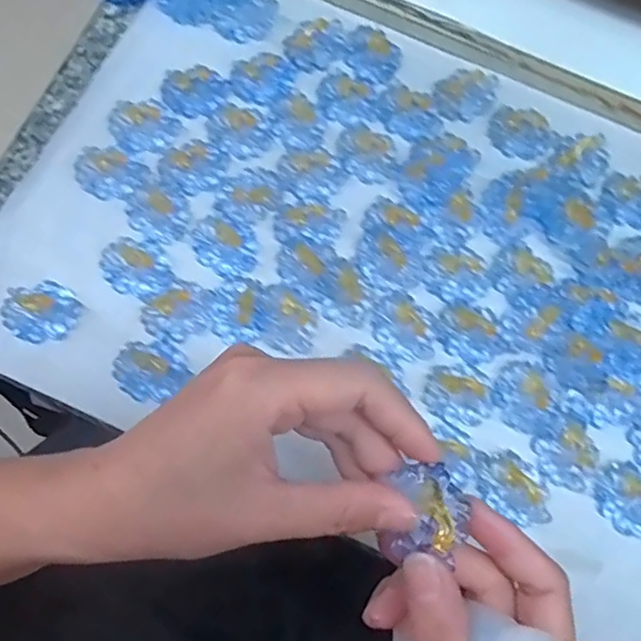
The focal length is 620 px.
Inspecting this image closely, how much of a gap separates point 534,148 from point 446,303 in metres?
0.107

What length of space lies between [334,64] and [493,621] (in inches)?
11.95

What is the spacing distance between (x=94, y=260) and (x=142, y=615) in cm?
19.9

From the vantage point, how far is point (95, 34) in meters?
0.362

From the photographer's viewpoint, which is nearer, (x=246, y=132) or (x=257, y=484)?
(x=257, y=484)

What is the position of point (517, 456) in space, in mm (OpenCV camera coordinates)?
(99, 68, 310)

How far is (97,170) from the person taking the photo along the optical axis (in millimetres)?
341

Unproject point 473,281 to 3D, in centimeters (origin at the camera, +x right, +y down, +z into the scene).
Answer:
(8.3, -2.1, 33.5)

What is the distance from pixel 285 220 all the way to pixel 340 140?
5.9 cm

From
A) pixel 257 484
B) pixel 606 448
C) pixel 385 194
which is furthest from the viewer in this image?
pixel 385 194

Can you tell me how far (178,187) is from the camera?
0.342 meters

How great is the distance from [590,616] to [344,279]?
0.672 feet

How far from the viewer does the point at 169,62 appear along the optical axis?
363 millimetres

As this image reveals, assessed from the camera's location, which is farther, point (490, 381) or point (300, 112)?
point (300, 112)

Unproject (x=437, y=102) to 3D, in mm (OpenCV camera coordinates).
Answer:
(68, -128, 361)

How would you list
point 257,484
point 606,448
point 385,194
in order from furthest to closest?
point 385,194 > point 606,448 > point 257,484

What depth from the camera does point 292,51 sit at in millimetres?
363

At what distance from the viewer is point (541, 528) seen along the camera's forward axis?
12.00 inches

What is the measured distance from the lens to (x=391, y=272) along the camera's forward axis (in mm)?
334

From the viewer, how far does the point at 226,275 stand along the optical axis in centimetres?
33.2

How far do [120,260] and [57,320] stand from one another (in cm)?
4.5

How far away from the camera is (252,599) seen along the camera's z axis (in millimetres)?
361

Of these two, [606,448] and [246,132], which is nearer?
[606,448]
